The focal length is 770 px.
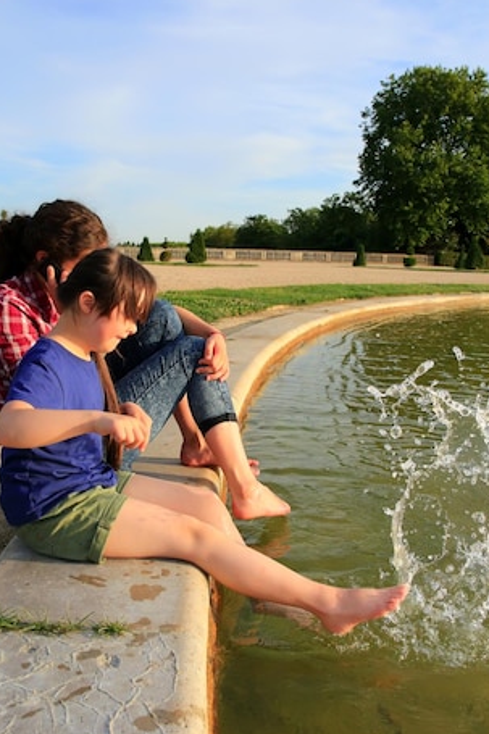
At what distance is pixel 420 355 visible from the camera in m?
9.90

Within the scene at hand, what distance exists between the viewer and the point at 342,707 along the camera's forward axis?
7.51 feet

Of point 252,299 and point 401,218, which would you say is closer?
point 252,299

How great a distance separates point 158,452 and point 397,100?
50183mm

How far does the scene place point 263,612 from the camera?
9.25 feet

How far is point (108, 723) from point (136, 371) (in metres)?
1.99

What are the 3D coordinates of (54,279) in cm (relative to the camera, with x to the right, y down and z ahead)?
(-77, -35, 310)

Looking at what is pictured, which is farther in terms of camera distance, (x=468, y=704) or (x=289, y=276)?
(x=289, y=276)

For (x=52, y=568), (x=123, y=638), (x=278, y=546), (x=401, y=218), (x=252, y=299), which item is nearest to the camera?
(x=123, y=638)

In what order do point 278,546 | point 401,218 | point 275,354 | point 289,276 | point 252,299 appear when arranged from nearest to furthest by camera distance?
point 278,546, point 275,354, point 252,299, point 289,276, point 401,218

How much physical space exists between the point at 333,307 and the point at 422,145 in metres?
37.8

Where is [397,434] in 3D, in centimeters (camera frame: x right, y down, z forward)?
(113, 50, 570)

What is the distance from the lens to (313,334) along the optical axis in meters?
11.5

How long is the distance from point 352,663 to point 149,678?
2.85ft

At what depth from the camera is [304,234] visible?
57718 mm

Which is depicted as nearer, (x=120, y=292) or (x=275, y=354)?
(x=120, y=292)

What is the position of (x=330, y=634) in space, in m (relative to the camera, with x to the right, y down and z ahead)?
(0.30, 0.95, 2.68)

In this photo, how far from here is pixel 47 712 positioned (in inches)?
70.0

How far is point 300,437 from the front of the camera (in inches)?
214

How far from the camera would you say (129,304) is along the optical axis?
8.75 ft

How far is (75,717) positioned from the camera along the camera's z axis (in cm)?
176

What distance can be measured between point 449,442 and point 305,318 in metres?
6.44

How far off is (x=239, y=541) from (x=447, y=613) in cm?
85
